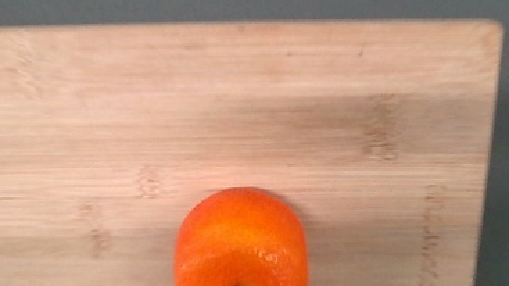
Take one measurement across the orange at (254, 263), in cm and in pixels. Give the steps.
True span ~ 6.4 cm
Edges: (174, 263), (308, 263)
Apparent span = 308 - 174 = 134 px
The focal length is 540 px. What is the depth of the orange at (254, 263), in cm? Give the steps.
Depth = focal length * true span / apparent span = 540 * 6.4 / 134 = 25.8 cm
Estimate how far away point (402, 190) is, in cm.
28.8
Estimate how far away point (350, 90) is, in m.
0.273
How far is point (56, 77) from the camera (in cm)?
27.7
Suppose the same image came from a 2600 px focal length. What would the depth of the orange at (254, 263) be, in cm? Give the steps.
Depth = focal length * true span / apparent span = 2600 * 6.4 / 134 = 124.2 cm
